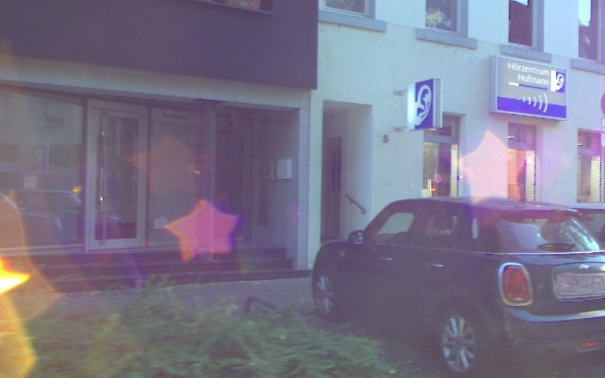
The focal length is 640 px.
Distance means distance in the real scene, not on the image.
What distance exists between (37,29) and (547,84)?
31.9 feet

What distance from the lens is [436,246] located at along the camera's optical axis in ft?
17.9

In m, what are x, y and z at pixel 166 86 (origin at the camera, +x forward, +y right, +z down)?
(9.97, -2.03, -1.49)

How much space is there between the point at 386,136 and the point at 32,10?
594 cm

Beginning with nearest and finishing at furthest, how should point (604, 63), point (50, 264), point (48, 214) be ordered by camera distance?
point (50, 264), point (48, 214), point (604, 63)

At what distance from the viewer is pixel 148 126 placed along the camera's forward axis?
449 inches

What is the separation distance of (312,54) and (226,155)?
285 cm

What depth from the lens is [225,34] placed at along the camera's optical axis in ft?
33.3

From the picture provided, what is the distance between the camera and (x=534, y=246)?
5036 mm

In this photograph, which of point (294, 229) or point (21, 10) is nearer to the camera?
point (21, 10)

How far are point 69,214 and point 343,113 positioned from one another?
16.7 ft

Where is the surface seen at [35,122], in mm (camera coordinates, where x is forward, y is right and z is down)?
(10205, -3976, -958)

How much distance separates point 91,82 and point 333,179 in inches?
229

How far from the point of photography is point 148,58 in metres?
9.72

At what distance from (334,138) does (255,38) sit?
3.42 m

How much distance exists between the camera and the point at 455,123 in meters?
12.5

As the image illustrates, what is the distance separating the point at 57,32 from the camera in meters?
9.17

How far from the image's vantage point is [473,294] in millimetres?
4891

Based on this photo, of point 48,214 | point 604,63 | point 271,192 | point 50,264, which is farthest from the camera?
point 604,63

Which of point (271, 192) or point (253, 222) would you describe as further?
point (253, 222)

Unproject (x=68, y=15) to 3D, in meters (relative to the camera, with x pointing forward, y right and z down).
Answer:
(9.20, -3.16, -2.29)

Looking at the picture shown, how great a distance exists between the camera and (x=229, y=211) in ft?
42.0

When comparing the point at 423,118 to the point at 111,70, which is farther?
the point at 423,118
